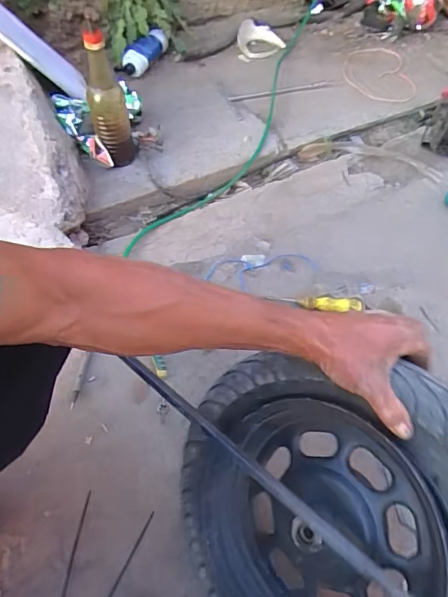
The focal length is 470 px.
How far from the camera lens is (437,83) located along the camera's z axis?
4.481ft

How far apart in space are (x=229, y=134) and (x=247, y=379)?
30.39 inches

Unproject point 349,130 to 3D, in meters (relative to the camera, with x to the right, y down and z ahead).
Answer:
(0.318, -0.426, 1.192)

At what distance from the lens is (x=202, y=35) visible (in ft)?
4.543

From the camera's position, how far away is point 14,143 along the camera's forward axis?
3.023 feet

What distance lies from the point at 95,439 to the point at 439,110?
117.7 centimetres

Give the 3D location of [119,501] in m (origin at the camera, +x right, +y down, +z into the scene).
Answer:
(-0.148, 0.286, 0.665)

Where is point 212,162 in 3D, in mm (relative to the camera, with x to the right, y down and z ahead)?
(-27, -314, 1082)

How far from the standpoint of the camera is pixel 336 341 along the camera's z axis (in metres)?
0.434

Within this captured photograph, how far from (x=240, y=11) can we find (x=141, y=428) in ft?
4.405

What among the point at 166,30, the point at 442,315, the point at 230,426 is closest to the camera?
the point at 230,426

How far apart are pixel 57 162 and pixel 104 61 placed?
209 millimetres

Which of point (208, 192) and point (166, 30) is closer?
point (208, 192)

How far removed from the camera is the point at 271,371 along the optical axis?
1.714ft

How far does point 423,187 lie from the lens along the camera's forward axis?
3.550 ft

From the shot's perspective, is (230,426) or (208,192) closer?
(230,426)

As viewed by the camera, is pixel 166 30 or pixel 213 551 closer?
pixel 213 551

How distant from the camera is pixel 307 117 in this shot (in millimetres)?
1187

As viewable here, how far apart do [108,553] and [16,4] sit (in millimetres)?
1272

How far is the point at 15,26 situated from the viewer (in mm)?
1090

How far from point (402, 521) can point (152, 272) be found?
1.785 feet

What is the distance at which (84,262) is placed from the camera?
38.9cm

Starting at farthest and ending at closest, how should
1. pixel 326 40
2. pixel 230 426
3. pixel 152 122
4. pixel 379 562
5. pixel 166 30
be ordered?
pixel 326 40 → pixel 166 30 → pixel 152 122 → pixel 230 426 → pixel 379 562
